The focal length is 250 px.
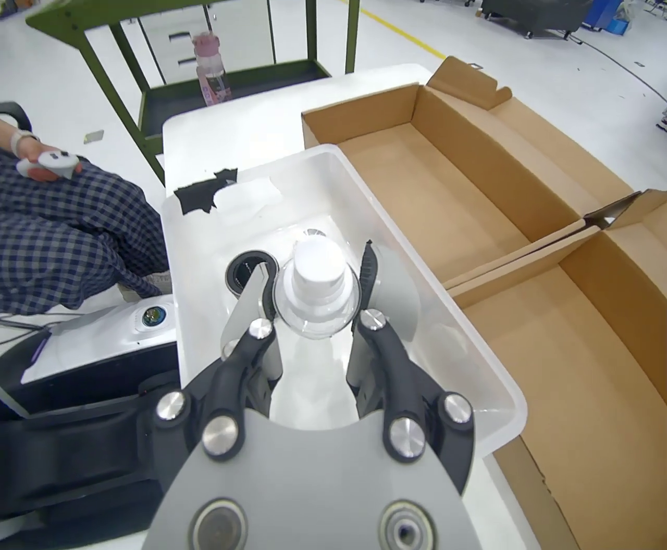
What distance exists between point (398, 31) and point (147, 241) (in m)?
3.125

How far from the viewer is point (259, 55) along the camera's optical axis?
151.6 centimetres

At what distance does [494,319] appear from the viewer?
26.3cm

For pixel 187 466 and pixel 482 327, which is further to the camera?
pixel 482 327

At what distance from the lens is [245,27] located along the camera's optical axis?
1.383 m

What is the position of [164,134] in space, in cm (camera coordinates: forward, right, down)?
(47.2, -29.7, -25.2)

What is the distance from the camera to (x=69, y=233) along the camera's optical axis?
18.67 inches

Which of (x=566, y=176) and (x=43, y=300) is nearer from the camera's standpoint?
(x=566, y=176)

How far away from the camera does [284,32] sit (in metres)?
2.333

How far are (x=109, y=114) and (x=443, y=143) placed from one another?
7.370 feet

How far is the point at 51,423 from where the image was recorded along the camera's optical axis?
1.493ft

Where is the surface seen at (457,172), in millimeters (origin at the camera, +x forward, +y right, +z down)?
(375, 213, -144)

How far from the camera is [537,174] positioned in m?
0.278

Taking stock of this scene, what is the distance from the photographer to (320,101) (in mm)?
497

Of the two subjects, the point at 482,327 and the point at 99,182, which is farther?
the point at 99,182

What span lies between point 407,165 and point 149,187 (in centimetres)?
136.4

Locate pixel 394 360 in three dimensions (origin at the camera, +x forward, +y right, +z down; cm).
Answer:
(7.6, 2.3, 3.0)

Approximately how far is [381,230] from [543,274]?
0.739 ft

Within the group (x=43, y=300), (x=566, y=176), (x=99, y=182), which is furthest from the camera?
(x=99, y=182)

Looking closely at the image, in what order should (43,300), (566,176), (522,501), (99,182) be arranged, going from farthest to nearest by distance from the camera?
(99,182)
(43,300)
(566,176)
(522,501)

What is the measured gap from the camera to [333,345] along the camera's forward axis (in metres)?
0.266

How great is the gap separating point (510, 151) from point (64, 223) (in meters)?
0.817

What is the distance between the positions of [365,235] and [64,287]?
0.573m
